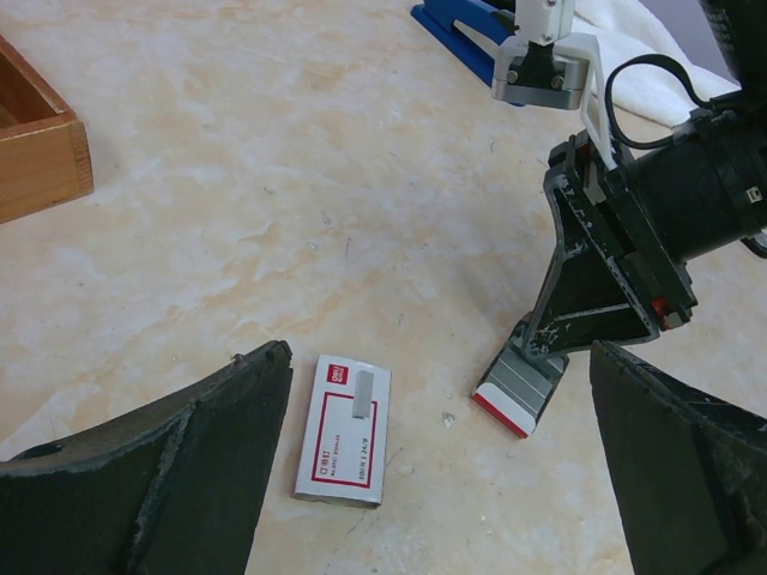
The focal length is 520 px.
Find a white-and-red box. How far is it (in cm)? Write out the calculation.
Pixel: (339, 478)
Edge pixels: (337, 502), (354, 360)
Span in the image = √((354 − 337)² + (502 − 360)²) = 143 px
Real span ≈ 6.8 cm
Distance from the camera = focal length × real span / span in the image = 520 × 6.8 / 143 = 24.7 cm
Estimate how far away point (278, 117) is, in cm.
36.2
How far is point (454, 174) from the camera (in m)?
0.404
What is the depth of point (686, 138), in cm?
22.6
